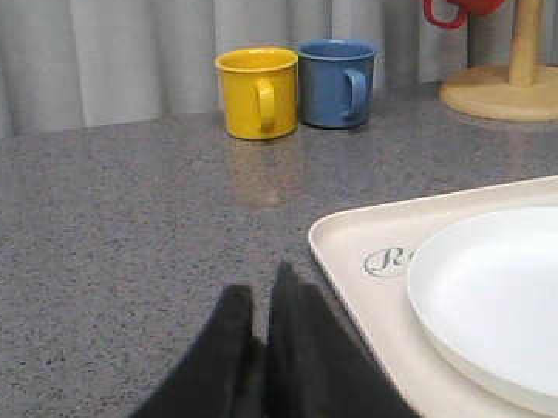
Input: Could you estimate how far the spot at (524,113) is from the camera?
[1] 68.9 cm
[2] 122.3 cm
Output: [1] 68.9 cm
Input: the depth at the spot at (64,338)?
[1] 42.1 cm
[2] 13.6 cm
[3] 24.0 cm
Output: [1] 42.1 cm
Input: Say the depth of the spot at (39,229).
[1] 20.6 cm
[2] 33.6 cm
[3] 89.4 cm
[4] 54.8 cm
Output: [4] 54.8 cm
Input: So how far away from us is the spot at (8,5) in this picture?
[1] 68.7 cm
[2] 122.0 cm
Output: [1] 68.7 cm
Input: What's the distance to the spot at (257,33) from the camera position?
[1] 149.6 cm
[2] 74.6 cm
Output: [2] 74.6 cm
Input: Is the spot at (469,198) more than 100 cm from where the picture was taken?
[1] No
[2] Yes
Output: [1] No
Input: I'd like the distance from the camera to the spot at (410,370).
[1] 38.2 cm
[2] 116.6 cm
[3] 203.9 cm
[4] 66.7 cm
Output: [1] 38.2 cm
